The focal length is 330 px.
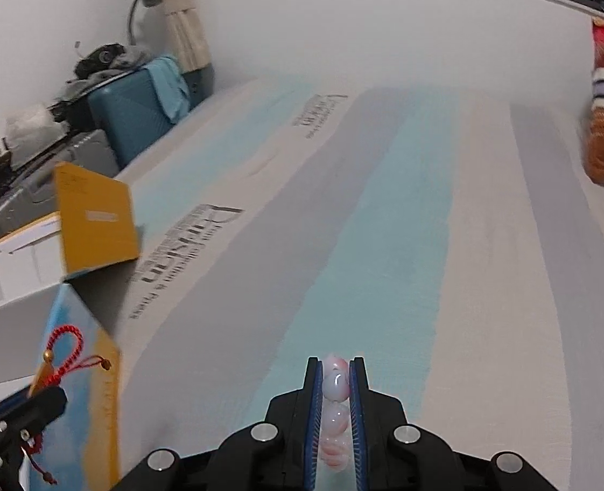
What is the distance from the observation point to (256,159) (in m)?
0.722

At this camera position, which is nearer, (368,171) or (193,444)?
(193,444)

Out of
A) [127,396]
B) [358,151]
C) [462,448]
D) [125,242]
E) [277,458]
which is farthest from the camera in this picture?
[358,151]

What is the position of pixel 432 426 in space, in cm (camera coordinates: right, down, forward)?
(10.8, 15.0, 23.3)

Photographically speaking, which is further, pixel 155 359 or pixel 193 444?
pixel 155 359

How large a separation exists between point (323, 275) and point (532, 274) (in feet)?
0.905

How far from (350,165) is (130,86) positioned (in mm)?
786

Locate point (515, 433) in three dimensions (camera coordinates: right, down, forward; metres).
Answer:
(0.182, 0.158, 0.208)

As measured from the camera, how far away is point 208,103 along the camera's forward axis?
3.544 feet

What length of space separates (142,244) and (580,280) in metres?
0.675

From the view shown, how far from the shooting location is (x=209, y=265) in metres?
0.448

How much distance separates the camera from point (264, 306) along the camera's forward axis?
1.224ft

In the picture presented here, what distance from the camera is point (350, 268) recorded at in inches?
15.99

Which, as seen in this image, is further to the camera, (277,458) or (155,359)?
(155,359)

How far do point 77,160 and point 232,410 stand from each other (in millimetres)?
872

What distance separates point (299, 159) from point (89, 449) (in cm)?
62.8

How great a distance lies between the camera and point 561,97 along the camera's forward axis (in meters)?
0.740

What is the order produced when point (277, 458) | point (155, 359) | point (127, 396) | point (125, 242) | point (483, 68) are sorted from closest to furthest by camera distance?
point (277, 458)
point (127, 396)
point (155, 359)
point (125, 242)
point (483, 68)

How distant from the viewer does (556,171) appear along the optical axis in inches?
22.08

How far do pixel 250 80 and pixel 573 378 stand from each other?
4.212 feet

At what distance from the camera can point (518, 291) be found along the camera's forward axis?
338 millimetres

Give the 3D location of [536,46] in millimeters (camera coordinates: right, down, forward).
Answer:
(678, -648, 692)

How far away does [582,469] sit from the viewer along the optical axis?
15.7cm
